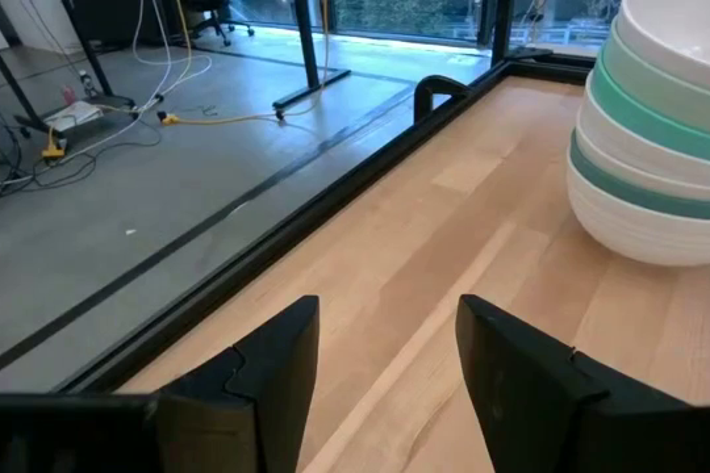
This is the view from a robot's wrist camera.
Along the approach direction, how far must the gripper still advance to reach the teal bowl seen at (659, 202)?
Answer: 0.181 m.
From the jaws, how far left or right is the pale mint green bowl seen at (709, 146)?
Answer: 0.199 m to the right.
Forward gap along the tool axis between gripper tips and the top white bowl seen at (700, 38)?
Answer: 0.227 m.
Relative to the gripper's current aim, how far over and up or down is the top white bowl seen at (700, 38)?
Answer: 0.231 m to the right / 0.087 m up.
Which side of the fingers is the teal bowl seen at (659, 202) on, and how far over?
Answer: 0.197 m to the right.
Along the approach direction, how far must the gripper still advance to reach the pale mint green bowl seen at (709, 146)?
Answer: 0.155 m.
up or down in the cam view to aim at the pale mint green bowl seen at (709, 146)
Answer: Up.
